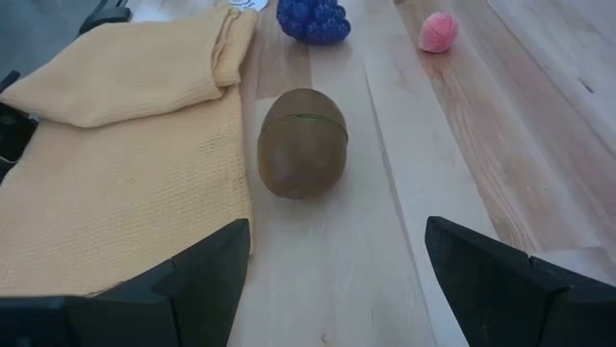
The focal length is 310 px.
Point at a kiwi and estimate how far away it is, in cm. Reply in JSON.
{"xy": [302, 143], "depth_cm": 16.0}
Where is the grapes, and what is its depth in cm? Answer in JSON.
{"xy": [313, 19], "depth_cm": 25.3}
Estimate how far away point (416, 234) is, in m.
0.165
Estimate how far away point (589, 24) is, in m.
0.239
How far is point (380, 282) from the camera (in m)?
0.154
